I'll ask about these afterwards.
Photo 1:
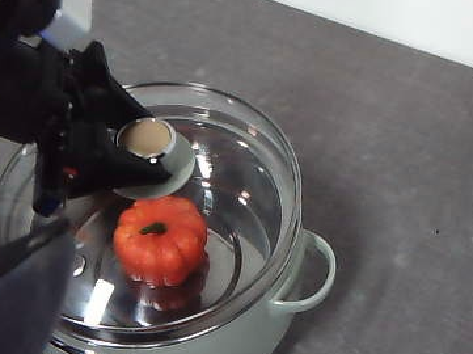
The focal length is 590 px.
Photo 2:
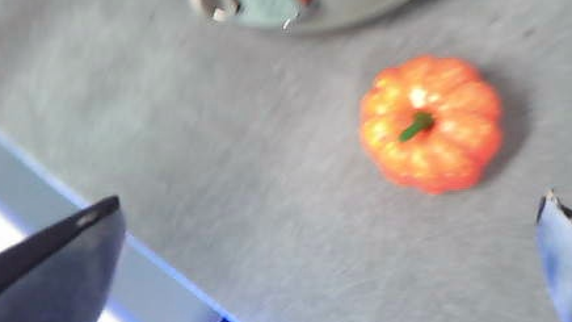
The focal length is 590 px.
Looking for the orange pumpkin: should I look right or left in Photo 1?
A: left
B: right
A
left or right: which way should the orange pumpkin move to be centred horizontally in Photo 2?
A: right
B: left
B
